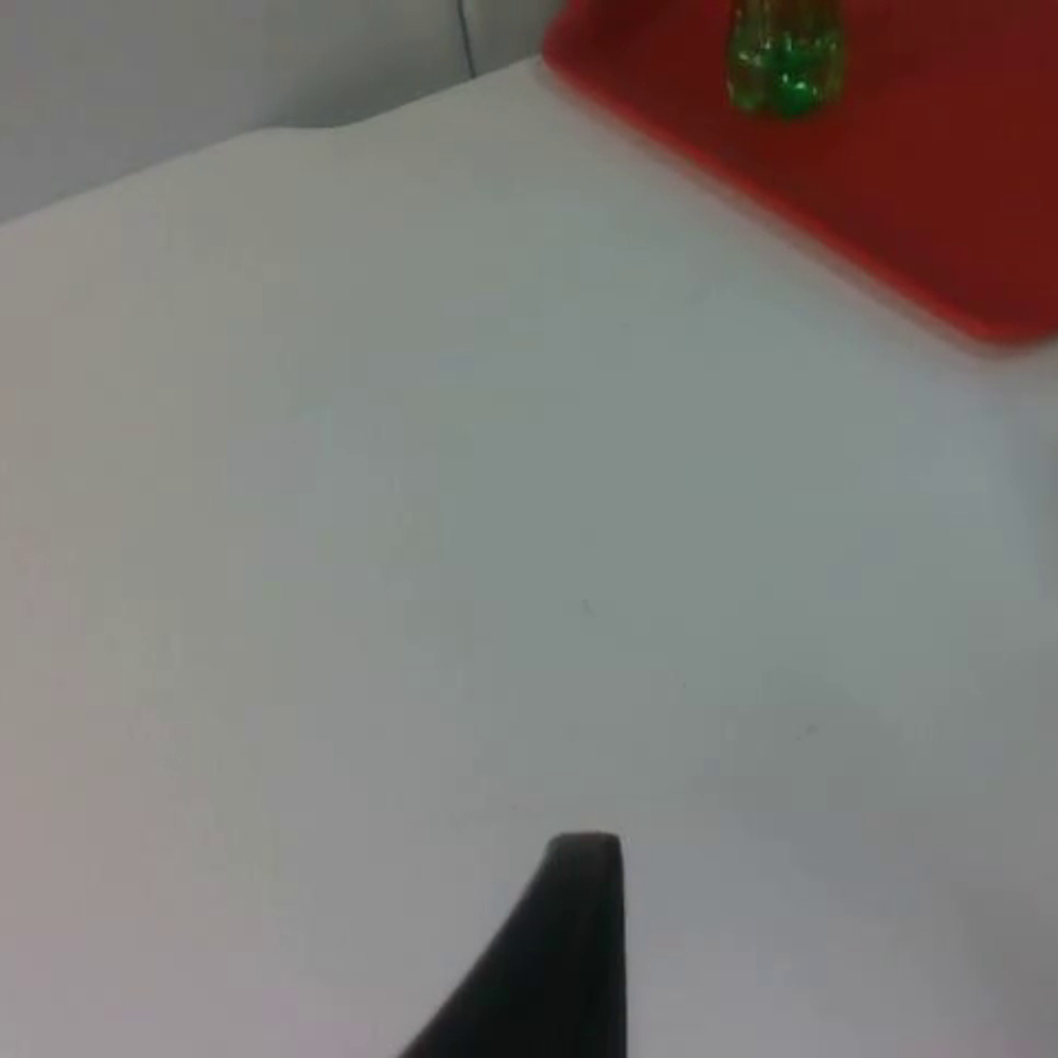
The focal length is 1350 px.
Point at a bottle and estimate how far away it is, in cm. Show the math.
Pixel: (785, 42)
Edges: (728, 58), (845, 58)
Size in pixels = 845 - 728 = 117 px
True size ≈ 5.9 cm
Distance from the camera = focal length × true size / size in pixels = 1350 × 5.9 / 117 = 68.1 cm
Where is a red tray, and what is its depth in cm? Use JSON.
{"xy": [1026, 164], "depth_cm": 65.4}
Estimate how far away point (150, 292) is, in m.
0.642
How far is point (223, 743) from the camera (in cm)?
47.2
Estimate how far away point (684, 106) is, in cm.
70.7
